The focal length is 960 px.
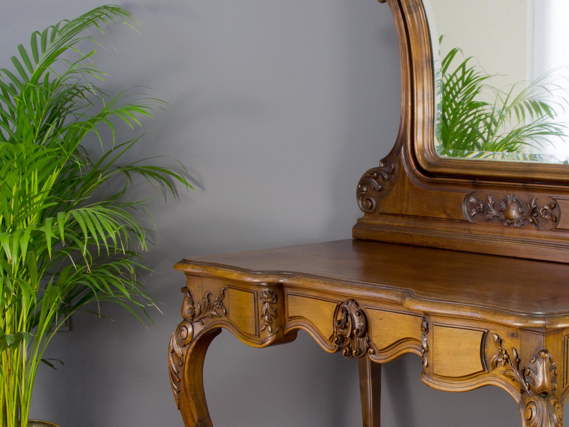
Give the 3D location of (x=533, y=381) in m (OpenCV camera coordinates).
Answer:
(0.46, 0.31, 1.74)

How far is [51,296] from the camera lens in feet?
9.61

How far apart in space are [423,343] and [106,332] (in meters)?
1.61

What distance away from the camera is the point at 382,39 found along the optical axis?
3075 millimetres

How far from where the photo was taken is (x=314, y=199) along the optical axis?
3160 mm

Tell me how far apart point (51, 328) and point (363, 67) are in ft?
4.35

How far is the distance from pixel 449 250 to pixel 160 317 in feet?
3.69

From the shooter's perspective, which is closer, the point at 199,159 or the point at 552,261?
the point at 552,261

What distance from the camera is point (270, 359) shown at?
3218 millimetres

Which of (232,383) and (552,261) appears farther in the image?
(232,383)

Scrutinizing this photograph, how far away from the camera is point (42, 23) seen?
3280 millimetres

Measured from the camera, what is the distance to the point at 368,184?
2872 millimetres

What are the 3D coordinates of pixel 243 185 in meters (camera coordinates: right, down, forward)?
(-0.13, -0.09, 3.20)

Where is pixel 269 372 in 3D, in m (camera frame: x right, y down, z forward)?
(-0.05, 0.53, 3.22)

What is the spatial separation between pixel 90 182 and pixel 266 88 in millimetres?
627

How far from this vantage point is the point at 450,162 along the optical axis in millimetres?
2645

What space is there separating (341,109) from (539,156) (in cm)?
85

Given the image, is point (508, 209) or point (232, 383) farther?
point (232, 383)

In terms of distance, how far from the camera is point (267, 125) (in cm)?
318

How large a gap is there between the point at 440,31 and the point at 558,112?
47 centimetres

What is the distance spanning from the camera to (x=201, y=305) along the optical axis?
2542 millimetres
